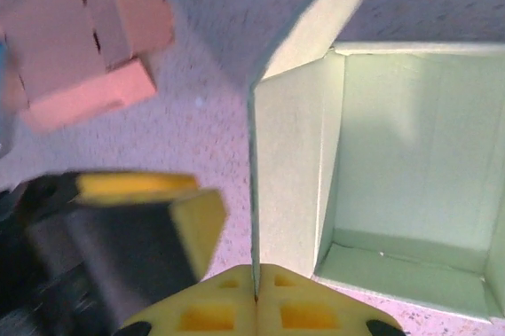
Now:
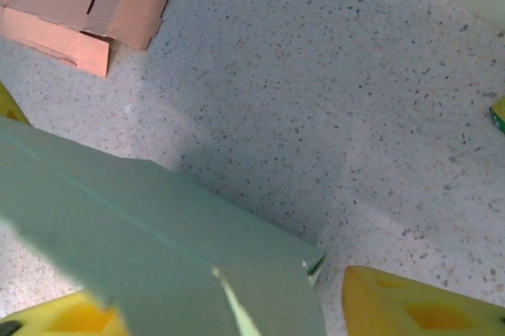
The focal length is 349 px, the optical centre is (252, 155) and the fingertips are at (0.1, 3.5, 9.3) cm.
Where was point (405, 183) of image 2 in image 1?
out of view
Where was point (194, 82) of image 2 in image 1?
[242, 29]
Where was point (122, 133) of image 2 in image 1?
[211, 125]
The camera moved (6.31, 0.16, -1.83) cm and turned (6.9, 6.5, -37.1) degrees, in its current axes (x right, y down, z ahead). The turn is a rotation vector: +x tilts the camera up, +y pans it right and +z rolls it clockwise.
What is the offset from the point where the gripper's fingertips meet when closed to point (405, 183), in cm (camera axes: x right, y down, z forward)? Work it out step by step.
Match in image 1: out of view, so can't triangulate
Estimated depth ≈ 21.6 cm
Right of the camera = (x - centre x) * depth / focal length = (405 - 252) * 21.6 / 349 = 9.5 cm
Down from the camera = (y - centre y) * depth / focal length = (183 - 155) * 21.6 / 349 = 1.7 cm
From the fingertips = (right, down, depth) - fingertips = (9.5, 1.7, 21.6) - (0.1, 3.5, 9.3) = (9.4, -1.8, 12.3) cm
Between the fingers? no
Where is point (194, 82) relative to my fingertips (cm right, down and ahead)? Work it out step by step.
Match in image 1: (242, 29)
Lens distortion: small
Corrected for the turn = (242, 29) rotated by (-6.9, -6.5, 37.1) degrees = (268, 79)
Parallax in x = 268 - 194 = 74 px
Pixels from centre = 268 - 252 = 16 px
Depth = (focal length * move right - pixels from centre * move ahead) / parallax = (349 * 6.31 - 16 * (-1.83)) / 74 = (2202.19 - (-29.28)) / 74 = 2231.47 / 74 = 30.2 cm
Right of the camera = (x - centre x) * depth / focal length = (194 - 252) * 30.2 / 349 = -5.0 cm
Down from the camera = (y - centre y) * depth / focal length = (82 - 155) * 30.2 / 349 = -6.3 cm
From the fingertips = (right, down, depth) - fingertips = (-5.0, -6.3, 30.2) - (0.1, 3.5, 9.3) = (-5.1, -9.8, 20.9) cm
Between the fingers? no
